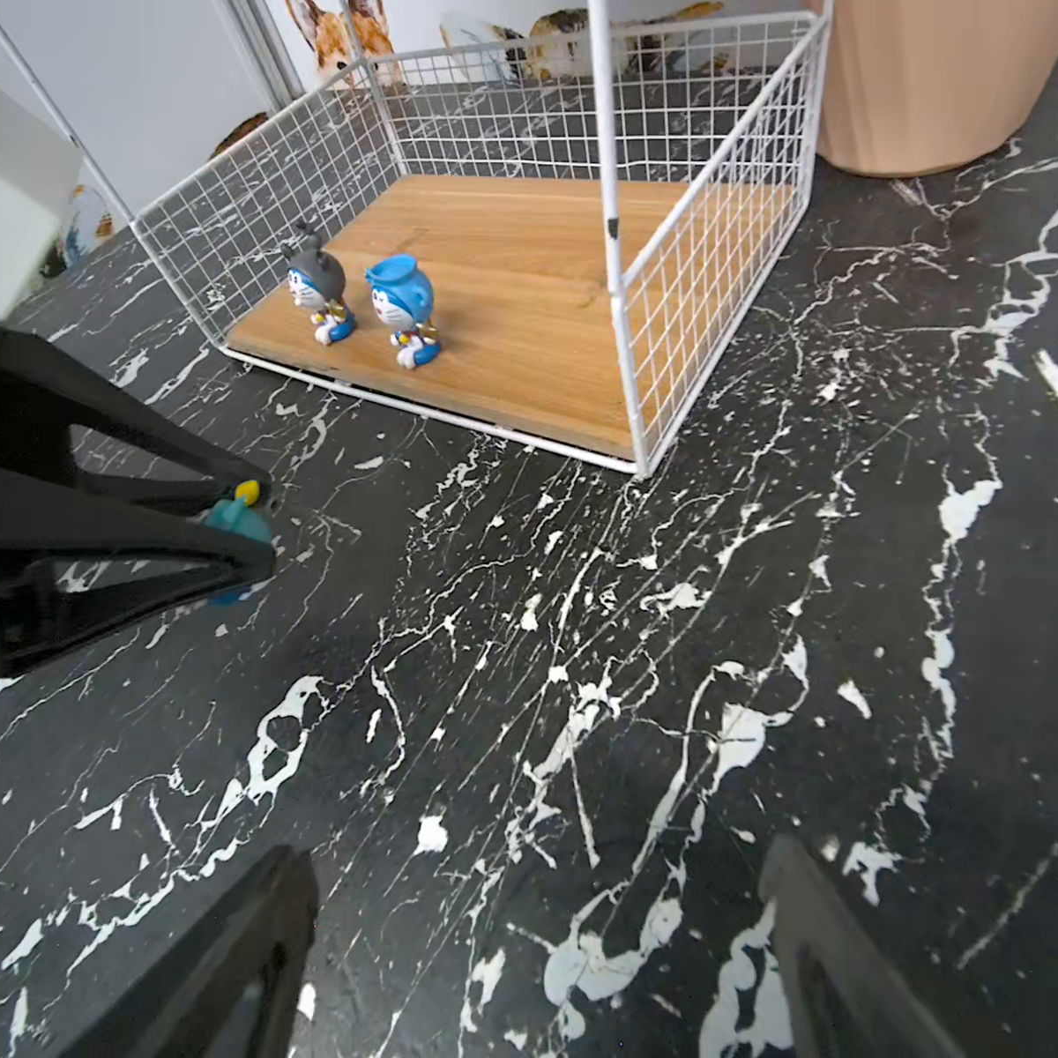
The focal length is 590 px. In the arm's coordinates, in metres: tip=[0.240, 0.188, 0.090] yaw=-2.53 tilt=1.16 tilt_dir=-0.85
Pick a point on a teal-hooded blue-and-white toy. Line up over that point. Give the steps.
Teal-hooded blue-and-white toy: at (399, 284)
Going straight down, the gripper lands at: (618, 944)
Error right in the image ≈ -0.074 m
Error up in the image ≈ 0.233 m
Image right, in the arm's axes = (cos(yaw), sin(yaw)) = (cos(-2.53), sin(-2.53)) = (-0.819, -0.574)
Image up, in the arm's axes = (-sin(yaw), cos(yaw)) = (0.574, -0.819)
Move = error right × image right + error up × image up = -0.074 × (-0.819, -0.574) + 0.233 × (0.574, -0.819) = (0.194, -0.148) m
New position = tip + move = (0.240, 0.188) + (0.194, -0.148) = (0.434, 0.040) m
Distance to move = √(0.194² + (-0.148)²) = 0.244 m
Lined up to begin with (within 0.02 m)? 0.244 ≥ 0.02, so no
